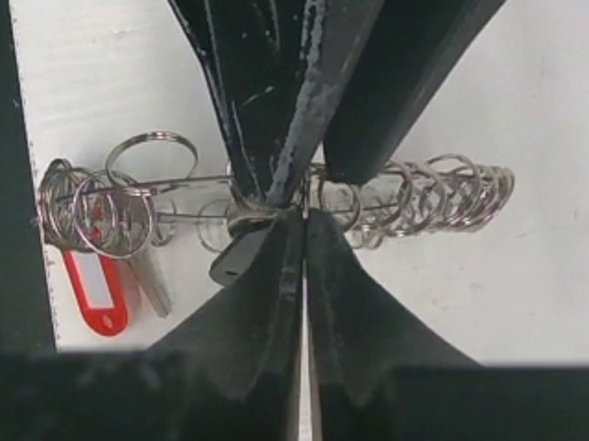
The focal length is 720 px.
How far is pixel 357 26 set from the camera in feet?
0.350

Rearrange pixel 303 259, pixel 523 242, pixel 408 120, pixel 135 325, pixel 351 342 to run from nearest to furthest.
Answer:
pixel 351 342
pixel 303 259
pixel 408 120
pixel 135 325
pixel 523 242

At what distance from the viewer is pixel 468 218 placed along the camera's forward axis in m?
0.306

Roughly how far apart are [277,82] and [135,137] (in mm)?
185

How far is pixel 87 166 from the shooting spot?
29.2 cm

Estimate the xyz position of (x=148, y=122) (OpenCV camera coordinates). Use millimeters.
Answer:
(-60, -41, 296)

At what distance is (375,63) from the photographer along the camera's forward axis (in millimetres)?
133

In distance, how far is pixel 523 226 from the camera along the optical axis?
31.1 centimetres

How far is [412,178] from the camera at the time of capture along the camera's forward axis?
0.295 meters

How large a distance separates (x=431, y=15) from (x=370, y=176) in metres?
0.041

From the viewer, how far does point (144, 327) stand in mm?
290

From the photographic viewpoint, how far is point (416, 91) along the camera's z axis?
0.130 metres

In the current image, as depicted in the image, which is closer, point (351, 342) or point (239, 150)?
point (351, 342)

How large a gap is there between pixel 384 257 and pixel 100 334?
0.118 m

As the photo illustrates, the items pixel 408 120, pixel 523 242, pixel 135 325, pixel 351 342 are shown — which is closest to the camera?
pixel 351 342

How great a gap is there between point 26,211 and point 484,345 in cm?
19.5

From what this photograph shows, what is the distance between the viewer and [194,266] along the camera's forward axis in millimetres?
294

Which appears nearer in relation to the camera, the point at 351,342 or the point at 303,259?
the point at 351,342

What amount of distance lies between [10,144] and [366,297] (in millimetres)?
233

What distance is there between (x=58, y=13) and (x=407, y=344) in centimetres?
25.9

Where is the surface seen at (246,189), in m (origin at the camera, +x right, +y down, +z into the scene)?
(-0.009, -0.006, 0.139)

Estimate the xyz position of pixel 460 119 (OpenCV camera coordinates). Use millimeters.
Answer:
(73, -45, 311)

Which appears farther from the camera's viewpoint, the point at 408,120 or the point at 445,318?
the point at 445,318
